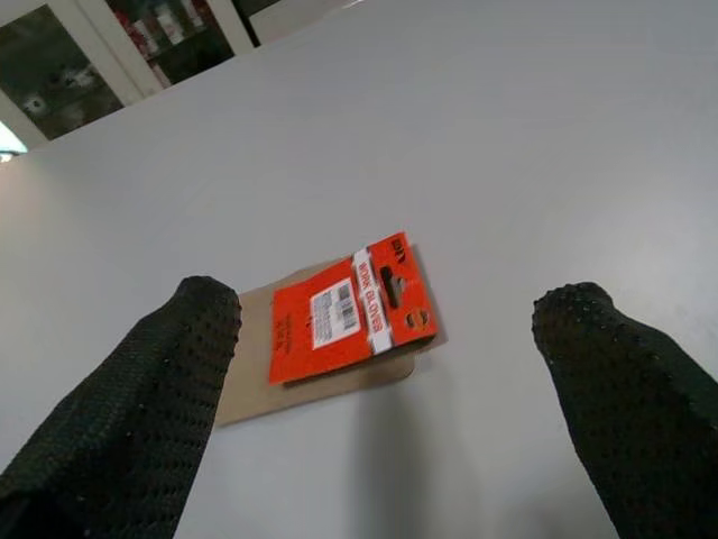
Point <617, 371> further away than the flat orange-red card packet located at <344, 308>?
no
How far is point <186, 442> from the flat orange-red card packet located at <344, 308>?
12.2 cm or so.
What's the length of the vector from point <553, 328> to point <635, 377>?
Approximately 2.1 cm.
